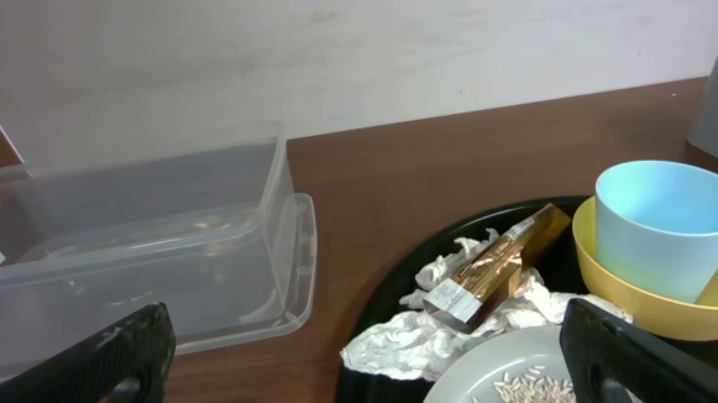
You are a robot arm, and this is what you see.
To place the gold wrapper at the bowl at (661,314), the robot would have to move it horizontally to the right in the image.
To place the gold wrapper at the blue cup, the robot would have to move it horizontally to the right in the image.
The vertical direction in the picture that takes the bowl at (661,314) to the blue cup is up.
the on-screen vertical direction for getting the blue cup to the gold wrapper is down
